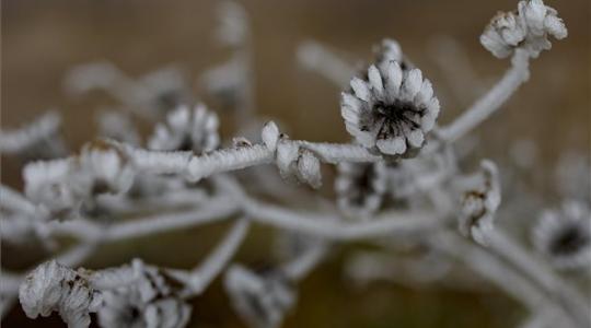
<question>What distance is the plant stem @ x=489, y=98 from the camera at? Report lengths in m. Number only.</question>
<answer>0.160</answer>
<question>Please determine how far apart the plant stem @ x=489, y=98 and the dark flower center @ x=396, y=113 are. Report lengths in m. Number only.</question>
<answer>0.017</answer>
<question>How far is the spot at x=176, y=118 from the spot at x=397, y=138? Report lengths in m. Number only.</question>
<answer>0.045</answer>
